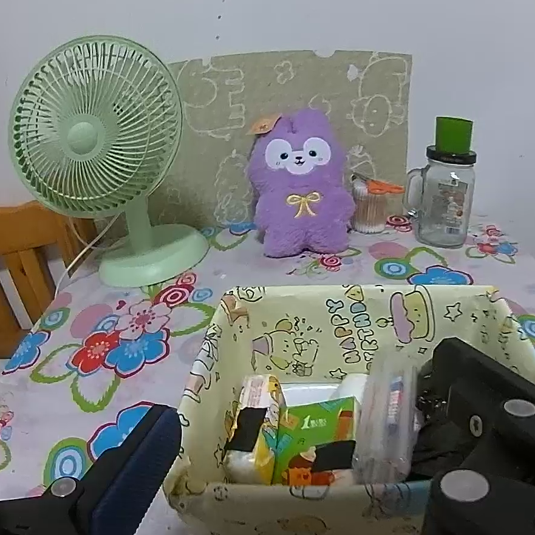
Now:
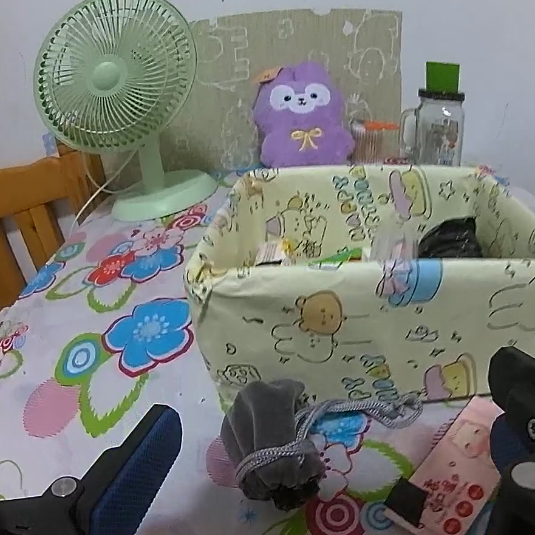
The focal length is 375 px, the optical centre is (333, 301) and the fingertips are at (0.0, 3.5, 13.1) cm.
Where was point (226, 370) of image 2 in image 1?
out of view
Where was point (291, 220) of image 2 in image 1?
[280, 342]
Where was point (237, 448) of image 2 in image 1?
out of view
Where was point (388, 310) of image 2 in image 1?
[374, 522]
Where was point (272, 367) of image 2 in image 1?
out of view
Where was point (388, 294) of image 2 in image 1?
[375, 515]
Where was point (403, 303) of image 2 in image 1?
[391, 516]
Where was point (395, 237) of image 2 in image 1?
[393, 362]
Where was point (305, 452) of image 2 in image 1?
out of view
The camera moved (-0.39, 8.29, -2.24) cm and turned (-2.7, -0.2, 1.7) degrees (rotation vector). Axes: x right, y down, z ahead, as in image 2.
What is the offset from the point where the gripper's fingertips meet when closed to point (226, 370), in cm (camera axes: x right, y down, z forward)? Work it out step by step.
In image 1: out of view, so can't triangulate
Estimated depth ≈ 18.7 cm
Right of the camera ≈ -5.5 cm
Down from the camera ≈ 3.6 cm
From the fingertips = (right, down, depth) - fingertips = (-5.5, 3.6, 18.7) - (0.0, 3.5, 13.1) = (-5.5, 0.1, 5.6) cm
Between the fingers? no
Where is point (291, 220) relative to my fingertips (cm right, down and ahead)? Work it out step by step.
In image 1: (280, 342)
Lens distortion: small
Corrected for the turn = (280, 342) rotated by (2.7, 0.2, -1.7) degrees = (283, 326)
Parallax in y = 326 - 220 = 106 px
Pixels from centre = 326 - 301 = 25 px
Depth = (focal length * move down - pixels from centre * move ahead) / parallax = (375 * 8.29 - 25 * (-2.24)) / 106 = (3108.75 - (-56)) / 106 = 3164.75 / 106 = 29.9 cm
Right of the camera ≈ -3.4 cm
Down from the camera ≈ -6.6 cm
From the fingertips = (right, down, depth) - fingertips = (-3.4, -6.6, 29.9) - (0.0, 3.5, 13.1) = (-3.4, -10.1, 16.8) cm
Between the fingers? no
